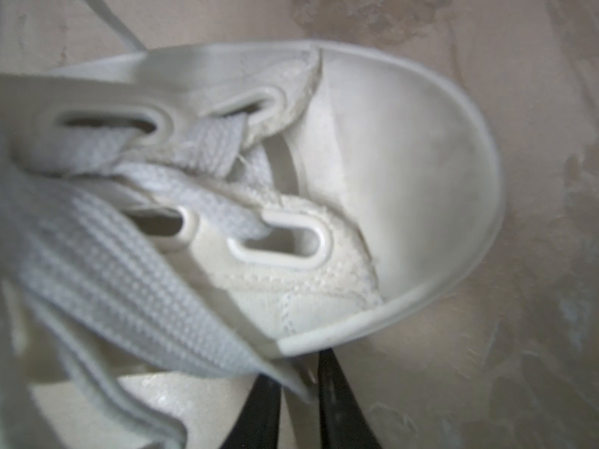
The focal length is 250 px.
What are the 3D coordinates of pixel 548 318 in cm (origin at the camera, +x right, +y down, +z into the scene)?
(10.5, 3.7, 10.7)

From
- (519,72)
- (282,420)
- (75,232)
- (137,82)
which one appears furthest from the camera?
(519,72)

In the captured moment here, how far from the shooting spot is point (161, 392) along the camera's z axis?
101 mm

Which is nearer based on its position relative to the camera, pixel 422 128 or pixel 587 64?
pixel 422 128

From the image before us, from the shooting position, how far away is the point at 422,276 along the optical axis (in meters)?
0.063

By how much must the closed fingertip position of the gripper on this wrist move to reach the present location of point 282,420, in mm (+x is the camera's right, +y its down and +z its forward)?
(-6, 23, 5)

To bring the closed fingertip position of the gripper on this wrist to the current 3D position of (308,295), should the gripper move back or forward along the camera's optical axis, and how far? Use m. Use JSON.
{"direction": "back", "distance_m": 0.034}

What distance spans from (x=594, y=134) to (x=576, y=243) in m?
0.052

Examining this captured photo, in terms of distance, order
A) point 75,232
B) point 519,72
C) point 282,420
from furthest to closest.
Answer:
point 519,72
point 282,420
point 75,232

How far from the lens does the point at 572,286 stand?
10.9 cm

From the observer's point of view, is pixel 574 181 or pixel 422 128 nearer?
pixel 422 128

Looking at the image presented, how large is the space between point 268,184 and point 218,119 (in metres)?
0.019

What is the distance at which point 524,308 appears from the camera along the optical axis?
0.107 metres

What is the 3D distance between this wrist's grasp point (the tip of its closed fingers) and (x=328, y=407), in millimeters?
29

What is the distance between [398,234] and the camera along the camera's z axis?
0.198 ft

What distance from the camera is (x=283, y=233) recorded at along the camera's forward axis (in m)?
0.060

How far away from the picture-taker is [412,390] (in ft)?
0.335

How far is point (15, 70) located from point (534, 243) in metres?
0.252

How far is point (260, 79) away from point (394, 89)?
0.120ft

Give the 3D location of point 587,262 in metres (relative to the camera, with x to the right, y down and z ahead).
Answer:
(0.126, 0.015, 0.110)

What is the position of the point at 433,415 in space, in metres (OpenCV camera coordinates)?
(0.053, 0.071, 0.101)

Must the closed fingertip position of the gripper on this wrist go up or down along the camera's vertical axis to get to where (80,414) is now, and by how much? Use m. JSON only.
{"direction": "down", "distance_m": 0.020}

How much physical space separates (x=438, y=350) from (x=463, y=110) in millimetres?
87

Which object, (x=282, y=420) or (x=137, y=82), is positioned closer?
(x=137, y=82)

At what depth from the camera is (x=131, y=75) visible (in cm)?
7.0

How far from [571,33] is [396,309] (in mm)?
171

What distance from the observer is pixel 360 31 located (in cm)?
12.6
